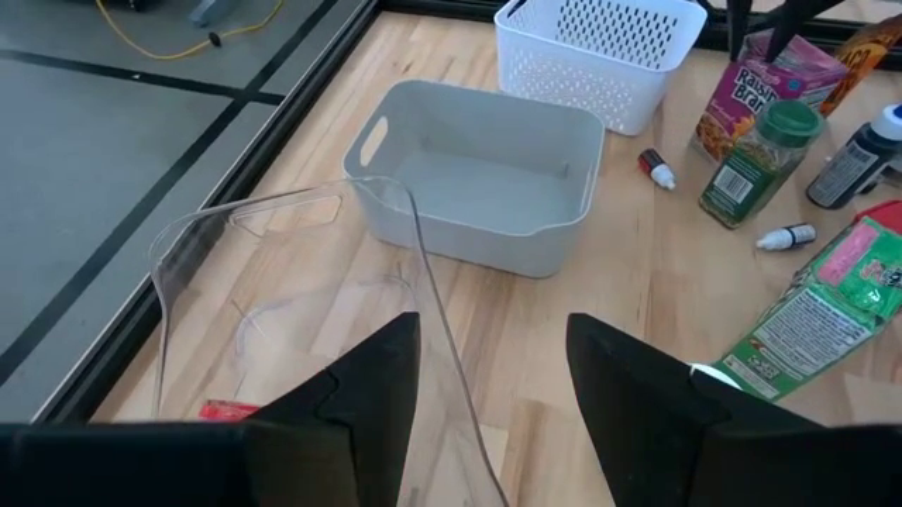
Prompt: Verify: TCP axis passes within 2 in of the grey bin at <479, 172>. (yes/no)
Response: yes

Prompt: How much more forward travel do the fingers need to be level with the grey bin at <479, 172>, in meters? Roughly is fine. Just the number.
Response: 0.36

